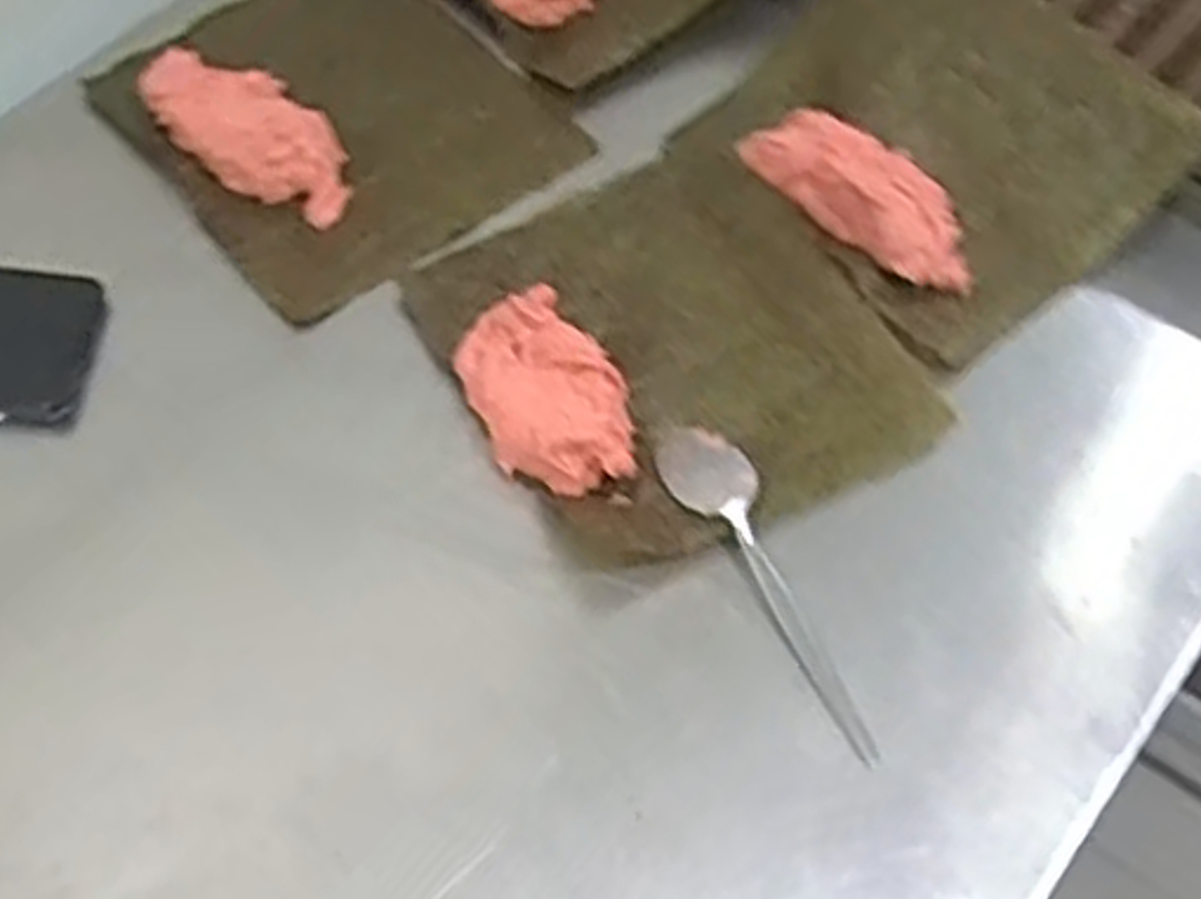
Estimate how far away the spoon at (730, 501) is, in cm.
57.4
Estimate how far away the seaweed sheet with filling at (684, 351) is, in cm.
62.7
